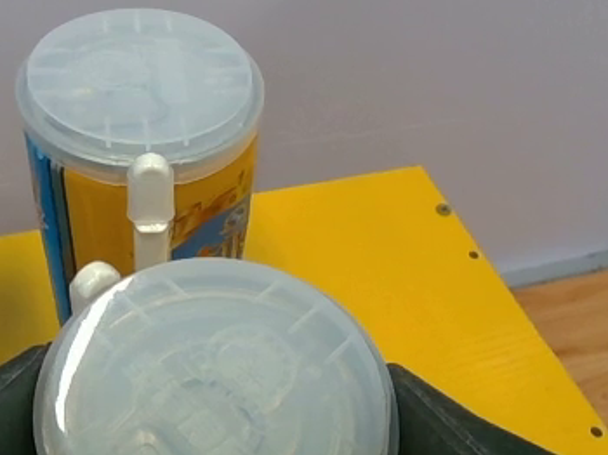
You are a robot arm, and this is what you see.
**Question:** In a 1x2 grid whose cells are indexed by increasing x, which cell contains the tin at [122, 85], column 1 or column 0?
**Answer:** Column 0

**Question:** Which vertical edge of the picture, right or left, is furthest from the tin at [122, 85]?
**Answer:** Right

